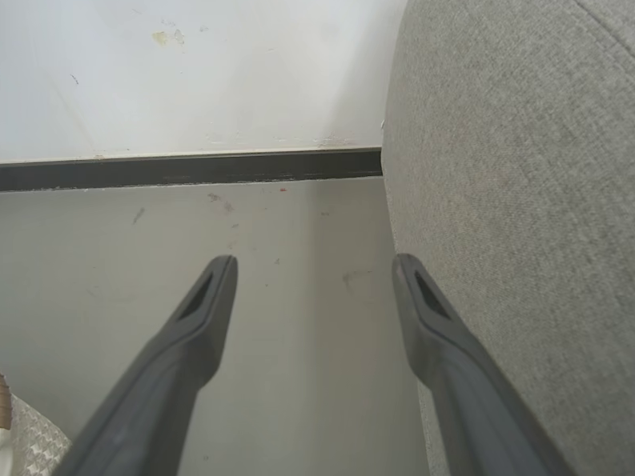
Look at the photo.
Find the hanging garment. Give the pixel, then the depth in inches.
I don't see any hanging garment in this image.
i need the depth for the dark baseboard located at <137, 170>
Give it in inches. No need to be exact.
Roughly 22 inches.
